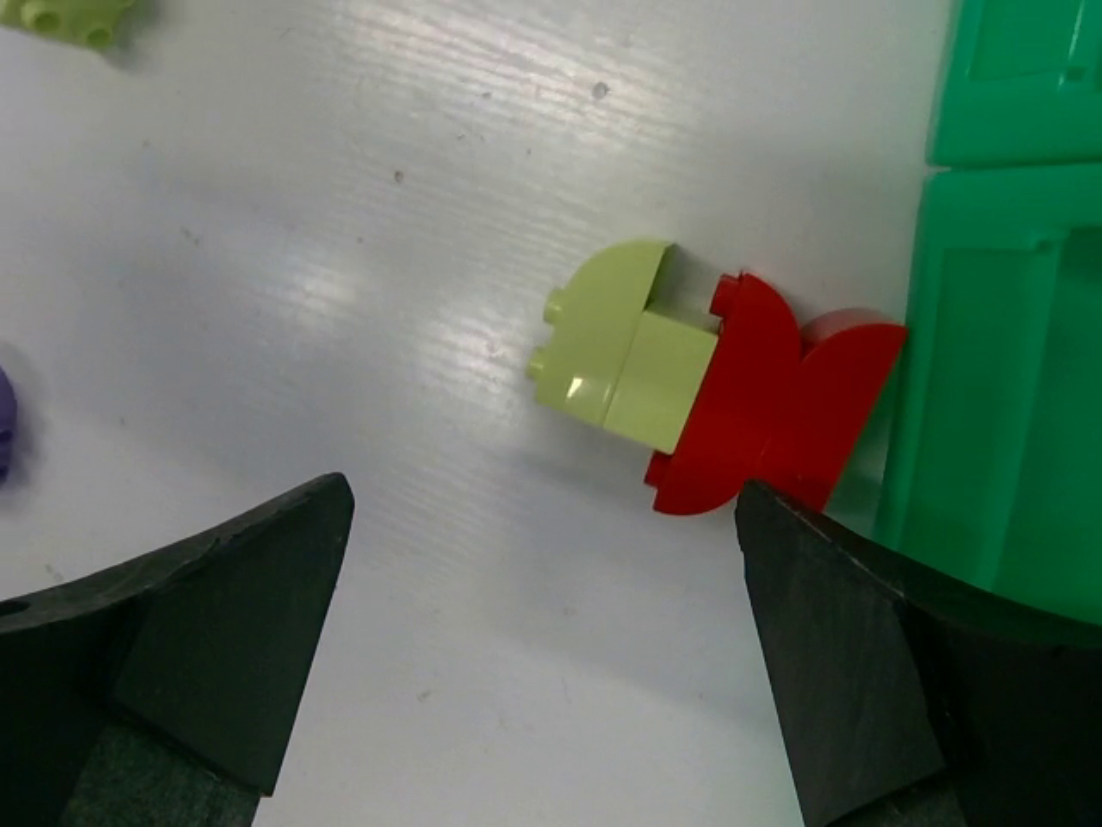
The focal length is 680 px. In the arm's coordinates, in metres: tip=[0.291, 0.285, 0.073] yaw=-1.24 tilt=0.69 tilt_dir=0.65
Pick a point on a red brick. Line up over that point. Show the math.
Red brick: pixel (736, 402)
Going straight down, the gripper lands at: (596, 431)
Error right in the image ≈ 0.040 m
Error up in the image ≈ 0.017 m
Image right, in the arm's axes = (cos(yaw), sin(yaw)) = (cos(-1.24), sin(-1.24)) = (0.325, -0.946)
Image up, in the arm's axes = (-sin(yaw), cos(yaw)) = (0.946, 0.325)
Move = error right · image right + error up · image up = 0.040 · (0.325, -0.946) + 0.017 · (0.946, 0.325) = (0.029, -0.032) m
New position = tip + move = (0.291, 0.285) + (0.029, -0.032) = (0.320, 0.253) m
Length of the move = √(0.029² + (-0.032)²) = 0.043 m
Lined up to begin with (within 0.02 m)? 0.043 ≥ 0.02, so no
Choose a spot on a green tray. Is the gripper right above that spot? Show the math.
Green tray: pixel (1016, 345)
Going straight down, the gripper lands at: (596, 431)
Error right in the image ≈ 0.093 m
Error up in the image ≈ 0.034 m
Image right, in the arm's axes = (cos(yaw), sin(yaw)) = (cos(-1.24), sin(-1.24)) = (0.325, -0.946)
Image up, in the arm's axes = (-sin(yaw), cos(yaw)) = (0.946, 0.325)
Move = error right · image right + error up · image up = 0.093 · (0.325, -0.946) + 0.034 · (0.946, 0.325) = (0.062, -0.077) m
New position = tip + move = (0.291, 0.285) + (0.062, -0.077) = (0.353, 0.208) m
Length of the move = √(0.062² + (-0.077)²) = 0.099 m
Lined up (within 0.02 m)? 0.099 ≥ 0.02, so no
